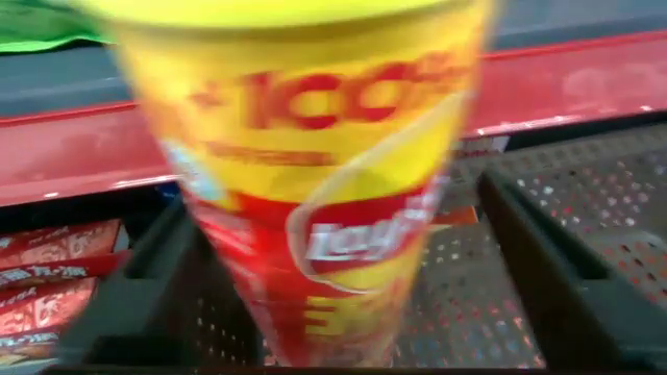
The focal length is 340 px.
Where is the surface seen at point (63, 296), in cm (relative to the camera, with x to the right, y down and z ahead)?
(-32.5, 13.4, 40.8)

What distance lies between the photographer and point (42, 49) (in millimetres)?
174

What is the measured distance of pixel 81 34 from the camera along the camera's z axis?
170 mm

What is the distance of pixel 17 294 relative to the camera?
413mm

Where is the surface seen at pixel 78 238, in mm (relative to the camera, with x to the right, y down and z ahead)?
(-339, 70, 452)

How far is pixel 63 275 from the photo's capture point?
45.2cm

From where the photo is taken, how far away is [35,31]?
0.17 meters

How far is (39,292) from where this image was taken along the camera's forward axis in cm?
41.4

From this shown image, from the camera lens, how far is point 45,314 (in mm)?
396

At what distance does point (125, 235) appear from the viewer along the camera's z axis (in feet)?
1.50

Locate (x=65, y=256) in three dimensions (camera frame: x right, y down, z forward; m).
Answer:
(-0.347, 0.093, 0.439)

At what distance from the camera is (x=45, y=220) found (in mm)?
492
